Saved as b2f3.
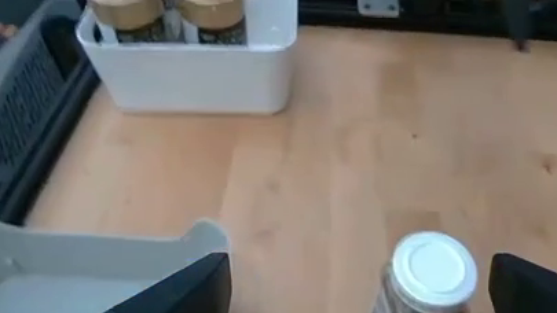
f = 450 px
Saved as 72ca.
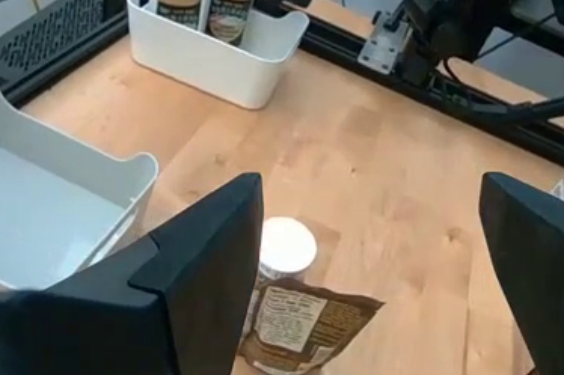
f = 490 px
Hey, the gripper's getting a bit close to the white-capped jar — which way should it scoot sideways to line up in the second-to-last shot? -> Right.
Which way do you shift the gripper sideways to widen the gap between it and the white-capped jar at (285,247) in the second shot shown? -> Right.
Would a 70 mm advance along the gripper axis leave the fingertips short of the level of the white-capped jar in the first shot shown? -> Yep.
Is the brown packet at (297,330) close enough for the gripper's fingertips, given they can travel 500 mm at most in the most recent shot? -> Yep.
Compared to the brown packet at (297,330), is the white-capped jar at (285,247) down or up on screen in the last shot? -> Up.
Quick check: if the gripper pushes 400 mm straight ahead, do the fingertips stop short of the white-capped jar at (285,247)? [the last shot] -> Nope.
